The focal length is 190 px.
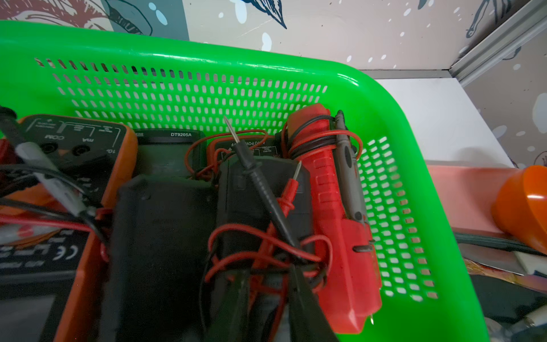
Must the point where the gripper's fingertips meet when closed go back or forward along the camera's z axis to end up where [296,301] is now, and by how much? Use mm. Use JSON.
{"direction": "back", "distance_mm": 20}

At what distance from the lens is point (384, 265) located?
0.584 feet

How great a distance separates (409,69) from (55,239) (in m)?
0.59

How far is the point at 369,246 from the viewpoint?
0.13m

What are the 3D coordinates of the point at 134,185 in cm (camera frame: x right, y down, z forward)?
(-7.9, 1.0, 11.2)

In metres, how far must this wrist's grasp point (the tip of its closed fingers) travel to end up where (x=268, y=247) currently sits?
0.01

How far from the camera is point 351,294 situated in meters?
0.13

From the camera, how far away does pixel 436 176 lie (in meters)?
0.29

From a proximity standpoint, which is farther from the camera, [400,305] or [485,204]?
[485,204]

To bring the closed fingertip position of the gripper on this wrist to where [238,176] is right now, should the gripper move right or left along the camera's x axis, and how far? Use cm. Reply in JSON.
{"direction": "left", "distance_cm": 2.1}

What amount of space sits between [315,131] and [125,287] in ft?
0.52

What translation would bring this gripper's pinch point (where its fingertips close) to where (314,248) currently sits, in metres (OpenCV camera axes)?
(0.030, 0.001, 0.034)

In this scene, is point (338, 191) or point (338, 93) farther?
point (338, 93)

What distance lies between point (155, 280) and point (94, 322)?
0.04 m

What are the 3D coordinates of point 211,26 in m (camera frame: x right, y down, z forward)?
(-0.081, -0.183, 0.266)

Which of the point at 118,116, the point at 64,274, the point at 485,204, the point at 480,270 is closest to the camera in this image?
the point at 64,274

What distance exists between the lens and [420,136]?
0.32 m

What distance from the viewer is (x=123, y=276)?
0.10 meters

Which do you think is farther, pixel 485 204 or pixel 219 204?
pixel 485 204

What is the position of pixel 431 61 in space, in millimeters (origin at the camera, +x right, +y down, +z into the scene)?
(356, -217, 423)

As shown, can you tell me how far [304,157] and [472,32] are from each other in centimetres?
50.9

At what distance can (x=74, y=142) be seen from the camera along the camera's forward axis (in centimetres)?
14.3

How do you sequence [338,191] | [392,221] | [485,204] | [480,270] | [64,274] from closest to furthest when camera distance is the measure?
[64,274], [338,191], [392,221], [480,270], [485,204]

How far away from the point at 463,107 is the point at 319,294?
0.46 m

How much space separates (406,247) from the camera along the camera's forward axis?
0.16 metres

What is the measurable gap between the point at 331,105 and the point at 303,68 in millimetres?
51

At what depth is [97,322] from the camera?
0.10m
